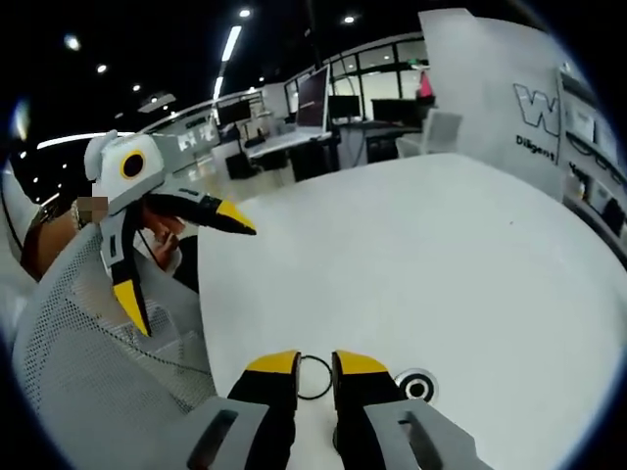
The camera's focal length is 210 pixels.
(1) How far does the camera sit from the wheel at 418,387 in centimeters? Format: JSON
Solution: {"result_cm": 12.2}
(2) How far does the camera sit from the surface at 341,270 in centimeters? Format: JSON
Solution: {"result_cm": 26.9}
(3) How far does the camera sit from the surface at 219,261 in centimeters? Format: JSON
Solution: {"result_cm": 31.7}
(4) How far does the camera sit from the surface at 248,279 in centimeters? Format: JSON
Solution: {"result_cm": 27.6}
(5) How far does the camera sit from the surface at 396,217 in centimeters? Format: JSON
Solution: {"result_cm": 35.8}
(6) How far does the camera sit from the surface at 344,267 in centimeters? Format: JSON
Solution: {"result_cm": 27.3}
